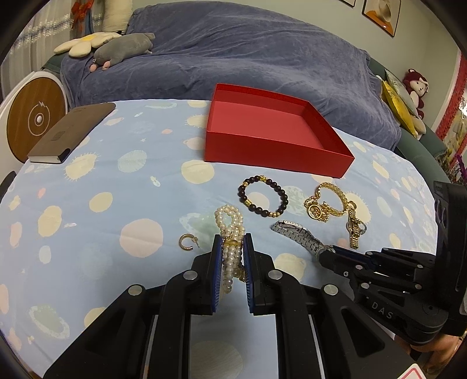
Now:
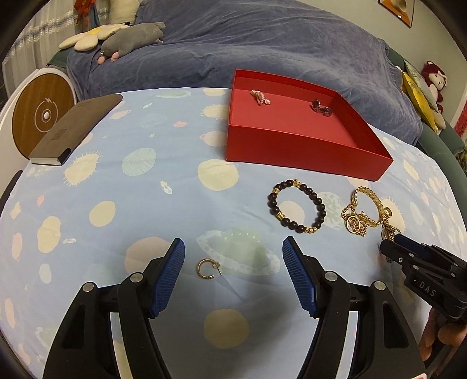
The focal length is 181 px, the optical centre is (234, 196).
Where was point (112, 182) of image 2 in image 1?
[109, 177]
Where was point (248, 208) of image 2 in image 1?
[221, 197]
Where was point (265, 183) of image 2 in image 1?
[236, 178]
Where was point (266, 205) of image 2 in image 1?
[236, 194]
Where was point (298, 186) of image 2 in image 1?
[265, 180]
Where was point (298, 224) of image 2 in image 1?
[263, 209]
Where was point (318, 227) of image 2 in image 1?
[281, 213]
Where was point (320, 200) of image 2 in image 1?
[283, 191]
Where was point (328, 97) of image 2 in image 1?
[301, 107]
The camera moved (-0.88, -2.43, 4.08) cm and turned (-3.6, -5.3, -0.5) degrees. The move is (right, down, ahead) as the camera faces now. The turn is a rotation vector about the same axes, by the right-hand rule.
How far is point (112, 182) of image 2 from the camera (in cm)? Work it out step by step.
In image 1: (109, 177)
Lens distortion: too large to triangulate
Estimated depth ≈ 17.7 cm
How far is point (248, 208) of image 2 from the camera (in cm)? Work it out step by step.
In image 1: (221, 197)
Lens distortion: small
Without the rotation = (221, 197) rotated by (3.6, 5.3, 0.5) degrees = (238, 186)
Parallax in y = 186 − 208 = -22 px
Pixels from centre = 186 − 196 = -10 px
Depth = (focal length × move down − pixels from centre × move ahead) ÷ parallax = (181 × (-2.43) − (-10) × 4.08) ÷ (-22) = (-439.83 − (-40.8)) ÷ (-22) = -399.03 ÷ (-22) = 18.1 cm
